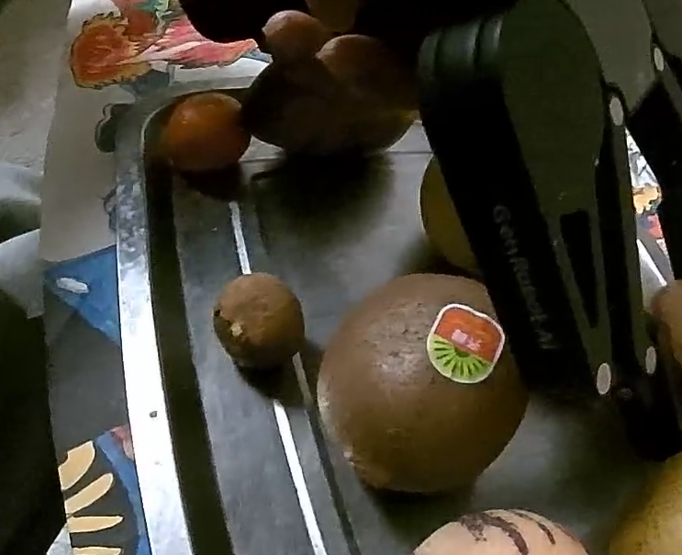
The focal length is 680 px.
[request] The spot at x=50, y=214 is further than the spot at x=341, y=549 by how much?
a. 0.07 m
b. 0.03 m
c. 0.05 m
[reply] a
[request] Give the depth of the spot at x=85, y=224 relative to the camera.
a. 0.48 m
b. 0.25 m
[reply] b
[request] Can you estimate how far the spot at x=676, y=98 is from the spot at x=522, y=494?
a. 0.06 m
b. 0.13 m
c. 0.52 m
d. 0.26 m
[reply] b
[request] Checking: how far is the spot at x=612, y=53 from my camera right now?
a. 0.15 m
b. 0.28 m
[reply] a
